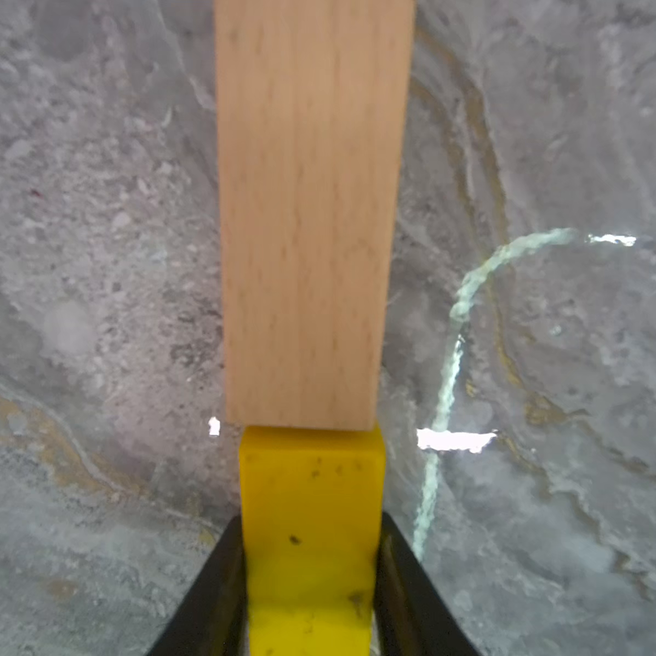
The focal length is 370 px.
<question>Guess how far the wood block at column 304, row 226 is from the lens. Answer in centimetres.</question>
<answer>6.1</answer>
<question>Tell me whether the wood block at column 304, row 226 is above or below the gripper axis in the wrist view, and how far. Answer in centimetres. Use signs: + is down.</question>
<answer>-7.4</answer>
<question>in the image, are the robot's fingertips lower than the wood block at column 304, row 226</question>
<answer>yes</answer>
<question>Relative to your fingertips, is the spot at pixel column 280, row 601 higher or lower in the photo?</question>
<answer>lower</answer>
